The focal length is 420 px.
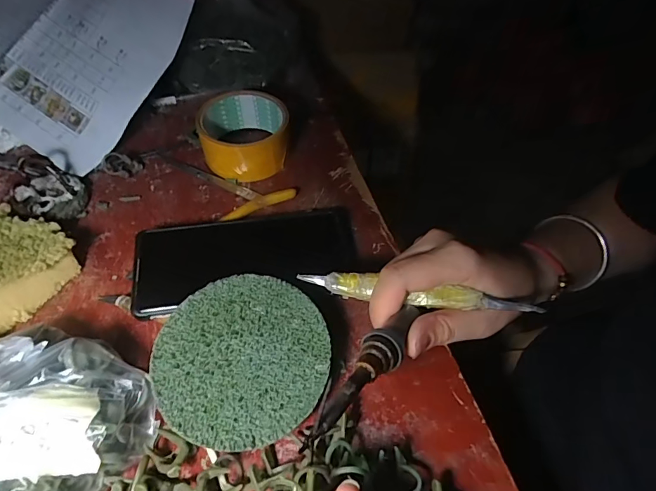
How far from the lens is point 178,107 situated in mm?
495

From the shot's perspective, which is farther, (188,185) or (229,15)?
(229,15)

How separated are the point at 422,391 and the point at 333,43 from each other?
23.51 inches

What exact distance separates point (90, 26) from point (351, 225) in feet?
1.136

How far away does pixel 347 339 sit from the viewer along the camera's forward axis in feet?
0.995

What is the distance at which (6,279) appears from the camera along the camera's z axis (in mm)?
286

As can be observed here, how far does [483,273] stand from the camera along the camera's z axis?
25.8 cm

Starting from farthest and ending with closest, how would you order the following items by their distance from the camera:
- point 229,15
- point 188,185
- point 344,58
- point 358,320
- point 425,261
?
point 344,58 → point 229,15 → point 188,185 → point 358,320 → point 425,261

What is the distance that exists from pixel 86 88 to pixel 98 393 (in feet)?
1.073

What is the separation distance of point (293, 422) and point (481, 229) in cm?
90.4

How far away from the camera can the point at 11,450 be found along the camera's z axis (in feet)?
0.685

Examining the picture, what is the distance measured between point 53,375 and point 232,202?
20.6 cm

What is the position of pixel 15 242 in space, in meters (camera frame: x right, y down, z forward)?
(-0.232, -0.002, 0.311)

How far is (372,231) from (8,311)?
281 mm

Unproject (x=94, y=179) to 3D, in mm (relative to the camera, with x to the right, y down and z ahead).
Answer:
(-228, -64, 409)

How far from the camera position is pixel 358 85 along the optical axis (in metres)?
0.742

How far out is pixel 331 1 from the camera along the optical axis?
0.735 metres

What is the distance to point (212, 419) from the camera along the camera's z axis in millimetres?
242

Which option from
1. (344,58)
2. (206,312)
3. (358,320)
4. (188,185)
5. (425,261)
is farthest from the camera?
(344,58)

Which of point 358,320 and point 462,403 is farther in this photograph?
point 358,320

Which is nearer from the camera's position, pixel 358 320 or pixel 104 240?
pixel 358 320

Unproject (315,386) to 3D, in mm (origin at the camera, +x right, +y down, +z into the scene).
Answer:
(-7, 85, 251)

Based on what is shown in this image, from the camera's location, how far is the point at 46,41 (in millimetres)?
436
